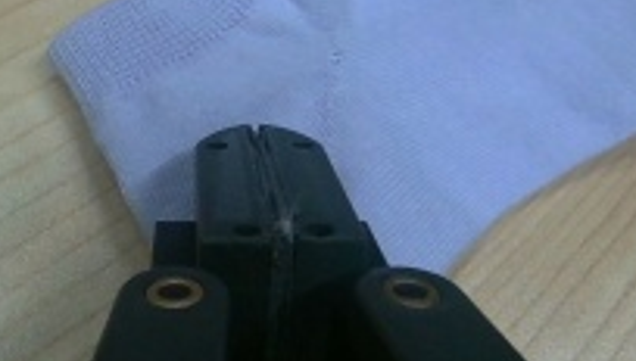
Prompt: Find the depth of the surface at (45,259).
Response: 0.101 m

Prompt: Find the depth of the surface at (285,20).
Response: 0.118 m

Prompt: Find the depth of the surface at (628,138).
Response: 0.140 m

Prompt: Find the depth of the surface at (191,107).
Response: 0.103 m

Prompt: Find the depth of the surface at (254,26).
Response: 0.115 m

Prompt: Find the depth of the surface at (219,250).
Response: 0.075 m

